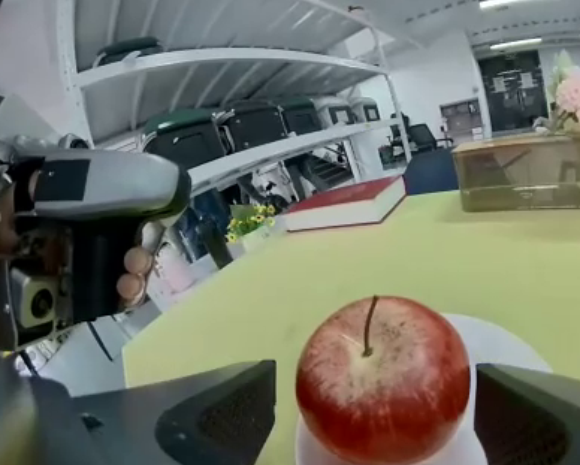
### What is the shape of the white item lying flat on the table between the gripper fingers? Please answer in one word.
Round

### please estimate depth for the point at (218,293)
42.5 centimetres

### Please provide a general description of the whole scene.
A red apple rests on a white plate on a yellow-green tabletop, between the dark fingers of a gripper. A book with a red cover, a translucent brownish box and some flowers are also visible on or near the table. White shelving holding several dark items stands in the background of a bright indoor room.

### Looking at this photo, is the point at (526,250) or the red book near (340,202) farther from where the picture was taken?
The red book near (340,202)

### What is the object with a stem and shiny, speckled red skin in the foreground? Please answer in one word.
Apple

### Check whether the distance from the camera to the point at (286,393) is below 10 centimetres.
No

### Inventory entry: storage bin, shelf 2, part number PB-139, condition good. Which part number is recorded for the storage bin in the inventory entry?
Part number PB-139

